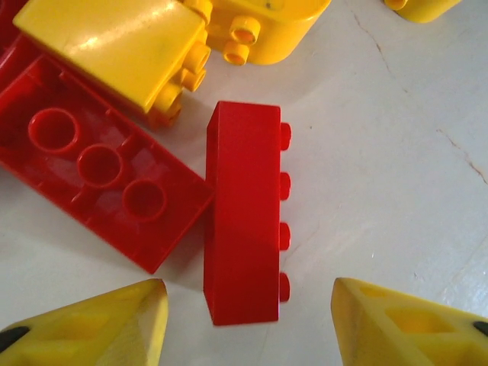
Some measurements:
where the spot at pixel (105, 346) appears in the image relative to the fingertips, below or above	below
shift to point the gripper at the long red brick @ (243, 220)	left by 0.2 centimetres, up by 2.6 centimetres
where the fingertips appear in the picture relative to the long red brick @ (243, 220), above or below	below
